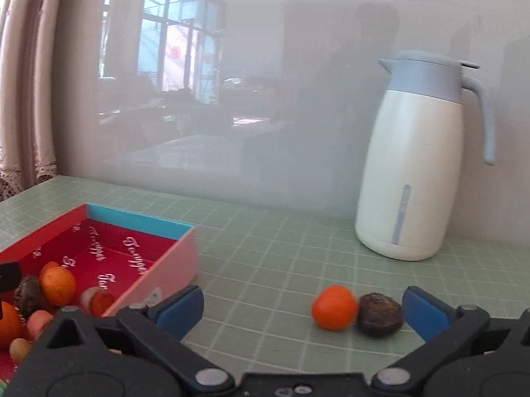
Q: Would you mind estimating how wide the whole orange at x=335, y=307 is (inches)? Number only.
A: 1.6
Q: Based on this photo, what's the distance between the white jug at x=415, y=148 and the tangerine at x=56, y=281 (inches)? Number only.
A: 15.9
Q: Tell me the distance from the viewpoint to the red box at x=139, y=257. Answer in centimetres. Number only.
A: 32.3
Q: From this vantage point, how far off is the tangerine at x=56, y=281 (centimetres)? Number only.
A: 21.0
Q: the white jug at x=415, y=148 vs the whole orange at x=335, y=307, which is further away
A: white jug
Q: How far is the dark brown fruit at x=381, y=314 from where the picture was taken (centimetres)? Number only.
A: 25.2
